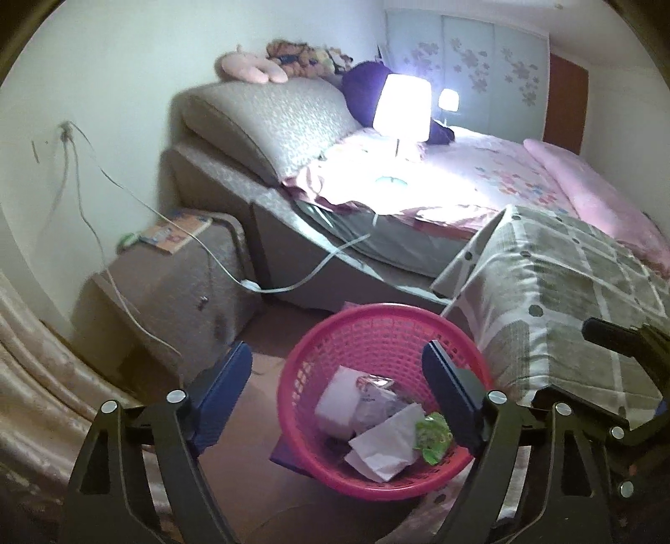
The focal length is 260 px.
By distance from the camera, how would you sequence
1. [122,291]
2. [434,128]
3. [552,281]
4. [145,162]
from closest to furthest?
1. [552,281]
2. [122,291]
3. [145,162]
4. [434,128]

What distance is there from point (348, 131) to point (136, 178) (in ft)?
3.128

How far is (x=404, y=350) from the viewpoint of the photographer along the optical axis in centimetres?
31.1

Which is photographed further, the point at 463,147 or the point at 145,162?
the point at 463,147

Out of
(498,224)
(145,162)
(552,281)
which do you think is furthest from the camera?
(145,162)

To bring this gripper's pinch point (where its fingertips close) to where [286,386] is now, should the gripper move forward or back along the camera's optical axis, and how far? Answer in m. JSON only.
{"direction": "forward", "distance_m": 0.097}

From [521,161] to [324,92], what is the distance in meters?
1.205

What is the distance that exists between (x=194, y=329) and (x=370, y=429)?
642 millimetres

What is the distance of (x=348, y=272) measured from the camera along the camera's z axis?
2.459ft

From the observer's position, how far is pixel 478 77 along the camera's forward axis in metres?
2.162

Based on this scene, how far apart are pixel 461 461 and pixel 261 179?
865 millimetres

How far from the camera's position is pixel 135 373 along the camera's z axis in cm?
75.9

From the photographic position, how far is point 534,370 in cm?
15.9

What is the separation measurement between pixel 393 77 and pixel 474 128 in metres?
3.059

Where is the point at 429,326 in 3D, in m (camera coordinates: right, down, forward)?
(0.107, 0.054, 0.280)

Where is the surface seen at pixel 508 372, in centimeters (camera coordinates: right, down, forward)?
(15.4, 8.4, 18.3)

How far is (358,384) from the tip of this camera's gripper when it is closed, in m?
0.181

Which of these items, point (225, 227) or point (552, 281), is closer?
point (552, 281)

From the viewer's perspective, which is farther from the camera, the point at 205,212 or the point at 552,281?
the point at 205,212

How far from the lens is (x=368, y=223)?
28.10 inches

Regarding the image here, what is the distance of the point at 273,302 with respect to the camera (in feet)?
3.388

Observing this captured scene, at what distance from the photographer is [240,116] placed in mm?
693

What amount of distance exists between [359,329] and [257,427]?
612 mm

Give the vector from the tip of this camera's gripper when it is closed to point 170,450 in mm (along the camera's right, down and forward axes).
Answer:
(-44, 11, -84)

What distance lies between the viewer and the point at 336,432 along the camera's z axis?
0.267 m

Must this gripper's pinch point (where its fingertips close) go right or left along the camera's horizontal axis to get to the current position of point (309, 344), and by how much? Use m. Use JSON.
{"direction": "left", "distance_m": 0.027}

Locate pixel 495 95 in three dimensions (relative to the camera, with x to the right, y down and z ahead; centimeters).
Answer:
(205.1, -235.2, 221.4)
